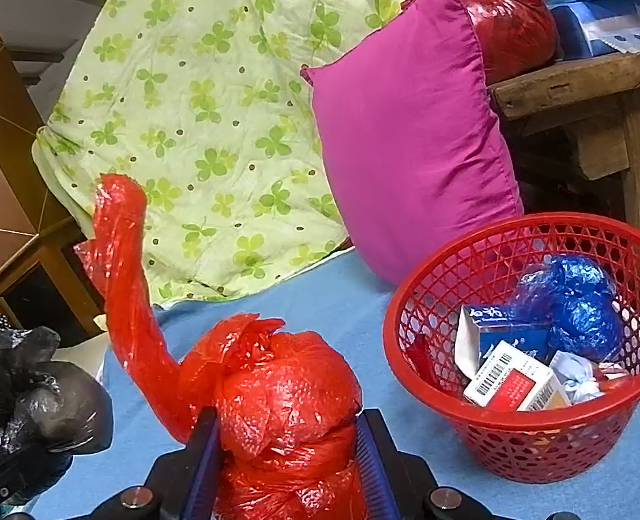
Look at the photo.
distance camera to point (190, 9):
1.091 m.
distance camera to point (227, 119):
1.180 m.
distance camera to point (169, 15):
1.100 m.
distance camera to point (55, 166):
1.205 m.
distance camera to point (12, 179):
1.095 m.
